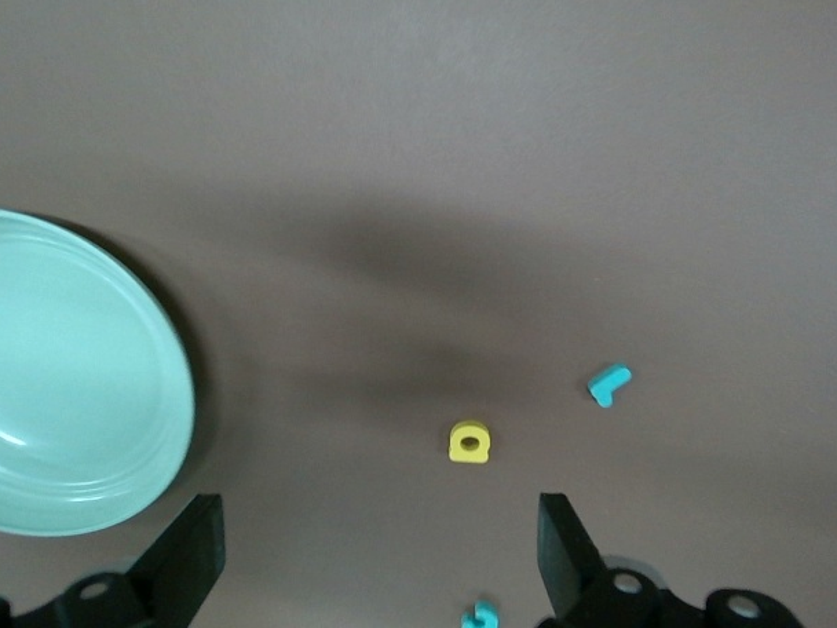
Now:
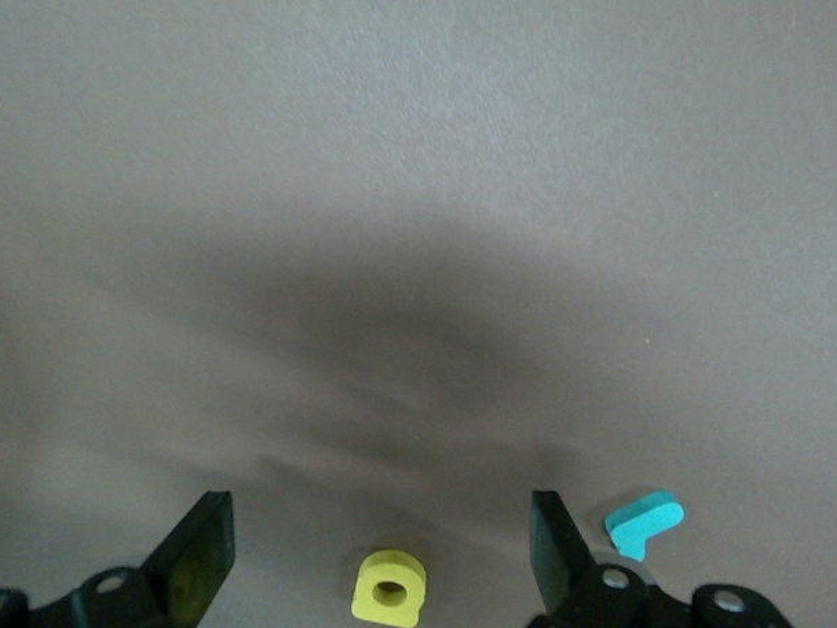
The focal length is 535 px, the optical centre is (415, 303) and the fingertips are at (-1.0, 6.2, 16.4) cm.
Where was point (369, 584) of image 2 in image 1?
[457, 440]
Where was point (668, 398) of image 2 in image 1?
[612, 308]
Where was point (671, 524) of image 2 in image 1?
[624, 380]
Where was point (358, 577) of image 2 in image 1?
[450, 437]
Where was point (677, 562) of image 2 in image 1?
[633, 405]
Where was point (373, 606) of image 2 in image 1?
[461, 452]
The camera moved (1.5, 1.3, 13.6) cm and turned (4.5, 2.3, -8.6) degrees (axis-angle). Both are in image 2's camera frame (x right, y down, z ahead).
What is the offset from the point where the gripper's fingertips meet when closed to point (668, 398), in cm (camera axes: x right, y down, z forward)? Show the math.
Match in image 1: (612, 308)
Lens distortion: small
Without the rotation = (612, 308) rotated by (-4.5, -2.3, 8.6) degrees = (583, 377)
Disparity in x = 583 - 668 = -85 px
Pixels from centre = 583 - 415 = 168 px
Depth = (focal length * move right - pixels from centre * move ahead) / disparity = (535 * 1.5 - 168 * 13.6) / (-85) = (802.5 - 2284.8) / (-85) = -1482.3 / (-85) = 17.4 cm
Right of the camera = (x - centre x) * depth / focal length = (668 - 415) * 17.4 / 535 = 8.2 cm
Down from the camera = (y - centre y) * depth / focal length = (398 - 303) * 17.4 / 535 = 3.1 cm
From the fingertips = (right, down, depth) - fingertips = (8.2, 3.1, 17.4) - (-1.0, 6.2, 16.4) = (9.2, -3.1, 1.0) cm
Would closing now pinch that exact spot? no
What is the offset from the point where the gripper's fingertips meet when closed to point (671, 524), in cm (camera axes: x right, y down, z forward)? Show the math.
Match in image 1: (624, 380)
Lens distortion: small
Without the rotation = (624, 380) rotated by (-4.5, -2.3, 8.6) degrees = (586, 451)
Disparity in x = 586 - 671 = -85 px
Pixels from centre = 586 - 415 = 171 px
Depth = (focal length * move right - pixels from centre * move ahead) / disparity = (535 * 1.5 - 171 * 13.6) / (-85) = (802.5 - 2325.6) / (-85) = -1523.1 / (-85) = 17.9 cm
Right of the camera = (x - centre x) * depth / focal length = (671 - 415) * 17.9 / 535 = 8.6 cm
Down from the camera = (y - centre y) * depth / focal length = (524 - 303) * 17.9 / 535 = 7.4 cm
From the fingertips = (right, down, depth) - fingertips = (8.6, 7.4, 17.9) - (-1.0, 6.2, 16.4) = (9.6, 1.2, 1.5) cm
Would closing now pinch that exact spot? no
